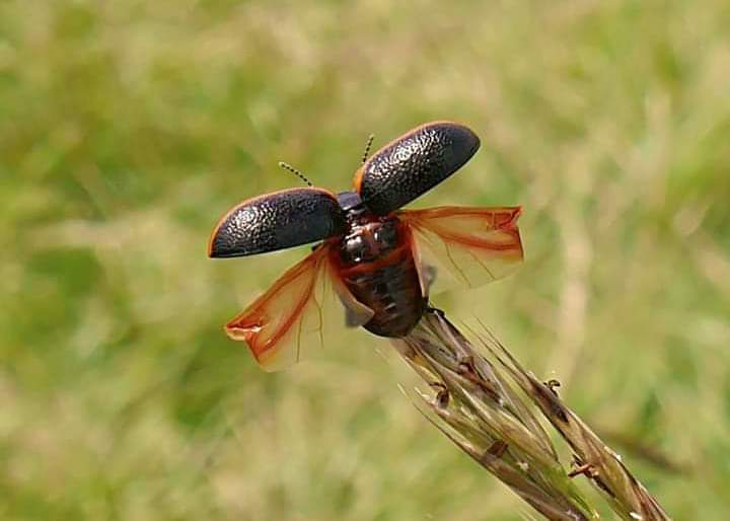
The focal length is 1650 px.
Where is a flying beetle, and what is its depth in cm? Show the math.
Position in the image: (366, 245)
Endpoints: (226, 324), (518, 209)
Span in the image = sqrt((518 - 226)^2 + (324 - 209)^2) = 314 px
Physical span ≈ 1.5 cm
Depth = focal length * physical span / span in the image = 1650 * 1.5 / 314 = 7.9 cm
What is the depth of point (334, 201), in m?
0.08
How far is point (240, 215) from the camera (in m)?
0.08
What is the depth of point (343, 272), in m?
0.08
